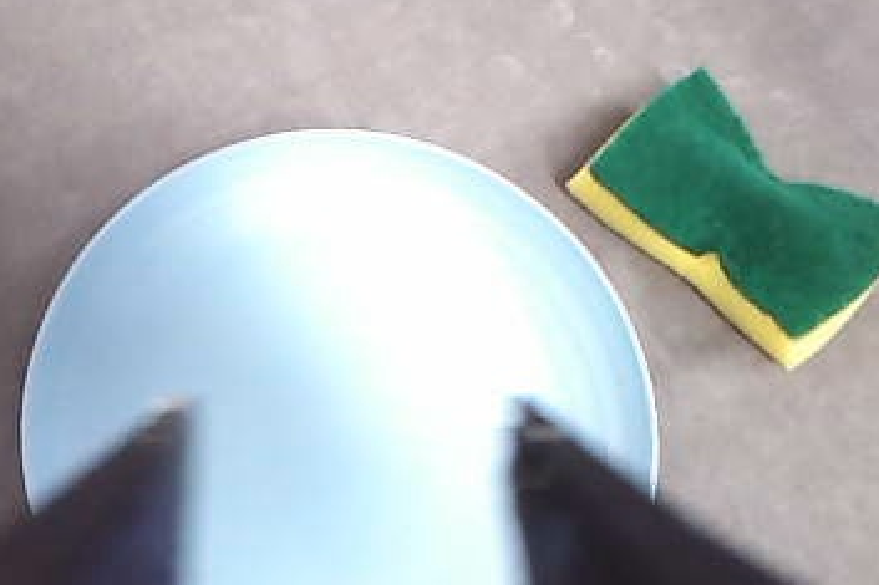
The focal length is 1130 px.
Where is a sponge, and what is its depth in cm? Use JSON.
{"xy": [743, 215], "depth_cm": 40.5}
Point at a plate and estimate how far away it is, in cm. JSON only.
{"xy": [337, 359], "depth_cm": 39.0}
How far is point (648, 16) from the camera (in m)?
0.491
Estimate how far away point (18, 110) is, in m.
0.433
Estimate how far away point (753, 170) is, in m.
0.412
